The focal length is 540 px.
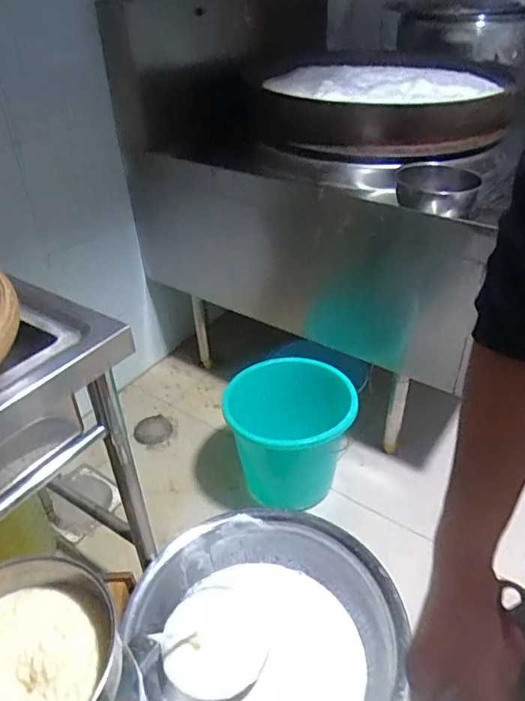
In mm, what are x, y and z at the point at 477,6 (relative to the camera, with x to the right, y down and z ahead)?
(640, -1024, 1596)

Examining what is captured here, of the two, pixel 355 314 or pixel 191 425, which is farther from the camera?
pixel 191 425

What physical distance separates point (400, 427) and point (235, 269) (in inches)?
27.45

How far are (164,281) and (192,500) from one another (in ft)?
2.350

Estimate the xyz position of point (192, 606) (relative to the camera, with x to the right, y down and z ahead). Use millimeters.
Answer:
(-155, 566, 1184)

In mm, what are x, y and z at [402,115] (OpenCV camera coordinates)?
(309, -520, 1186)

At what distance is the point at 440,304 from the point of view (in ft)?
4.571

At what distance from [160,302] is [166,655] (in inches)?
43.62

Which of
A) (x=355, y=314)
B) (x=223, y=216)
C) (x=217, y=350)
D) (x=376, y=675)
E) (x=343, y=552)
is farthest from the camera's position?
(x=217, y=350)

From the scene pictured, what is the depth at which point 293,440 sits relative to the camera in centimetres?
127.1

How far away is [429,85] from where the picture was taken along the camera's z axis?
1379 millimetres

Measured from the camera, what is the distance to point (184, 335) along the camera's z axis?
2032 millimetres

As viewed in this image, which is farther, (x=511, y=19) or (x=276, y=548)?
(x=511, y=19)

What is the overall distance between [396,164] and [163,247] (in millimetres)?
729

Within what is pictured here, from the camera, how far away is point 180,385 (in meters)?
1.922

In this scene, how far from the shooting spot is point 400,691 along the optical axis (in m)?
0.985

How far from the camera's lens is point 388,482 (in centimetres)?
157.5

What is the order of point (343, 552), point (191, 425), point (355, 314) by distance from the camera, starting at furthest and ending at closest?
point (191, 425)
point (355, 314)
point (343, 552)

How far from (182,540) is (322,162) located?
38.54 inches

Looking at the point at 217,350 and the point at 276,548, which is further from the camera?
the point at 217,350

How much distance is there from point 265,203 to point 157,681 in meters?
1.171

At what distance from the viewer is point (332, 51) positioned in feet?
5.853

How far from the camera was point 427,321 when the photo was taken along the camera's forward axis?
1418mm
